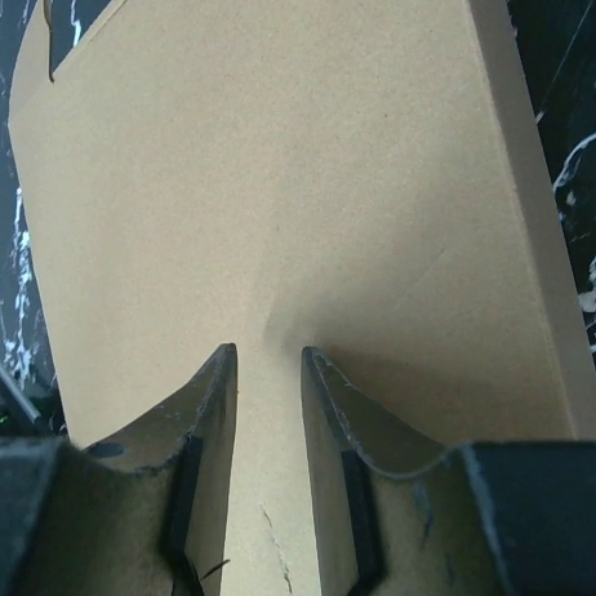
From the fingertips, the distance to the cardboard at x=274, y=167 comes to 59 millimeters.
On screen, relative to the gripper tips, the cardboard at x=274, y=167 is higher.
